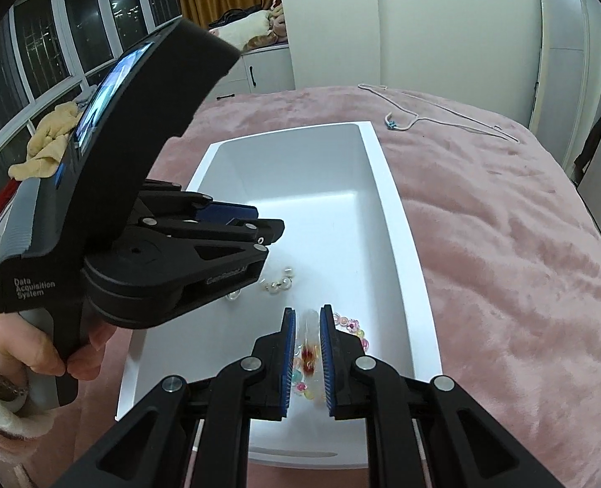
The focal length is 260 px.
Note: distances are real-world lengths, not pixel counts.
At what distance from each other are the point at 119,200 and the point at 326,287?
8.19 inches

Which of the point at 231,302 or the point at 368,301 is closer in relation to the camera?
the point at 368,301

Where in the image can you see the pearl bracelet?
[277,284]

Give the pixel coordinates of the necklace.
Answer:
(353, 326)

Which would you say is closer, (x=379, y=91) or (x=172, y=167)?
(x=172, y=167)

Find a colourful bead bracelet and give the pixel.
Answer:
(297, 376)

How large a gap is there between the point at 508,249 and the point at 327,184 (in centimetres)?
23.7

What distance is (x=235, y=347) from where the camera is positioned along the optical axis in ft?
0.723

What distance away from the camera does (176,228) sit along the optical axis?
0.338 ft

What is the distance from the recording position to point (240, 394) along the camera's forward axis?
0.061 m

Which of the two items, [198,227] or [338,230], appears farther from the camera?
[338,230]

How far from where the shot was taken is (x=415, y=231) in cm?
25.8

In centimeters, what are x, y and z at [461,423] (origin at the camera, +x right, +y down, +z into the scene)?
(4.4, 5.0, 4.7)

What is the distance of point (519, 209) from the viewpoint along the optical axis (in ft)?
0.805

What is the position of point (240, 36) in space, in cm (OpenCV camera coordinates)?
(-34.0, -115.3, 103.5)

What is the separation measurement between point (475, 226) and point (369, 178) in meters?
0.152

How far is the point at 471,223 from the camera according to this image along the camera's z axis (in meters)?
0.250

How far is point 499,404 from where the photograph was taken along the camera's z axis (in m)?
0.128

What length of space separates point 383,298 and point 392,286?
3.4 cm

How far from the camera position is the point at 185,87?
0.198ft
